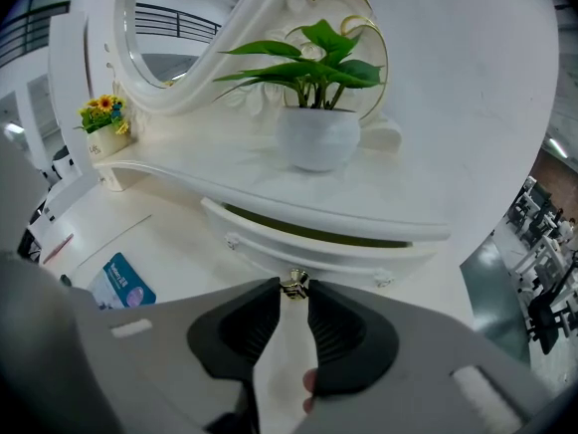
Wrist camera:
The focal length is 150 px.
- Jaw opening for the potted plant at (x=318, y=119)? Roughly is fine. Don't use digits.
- Five centimetres.
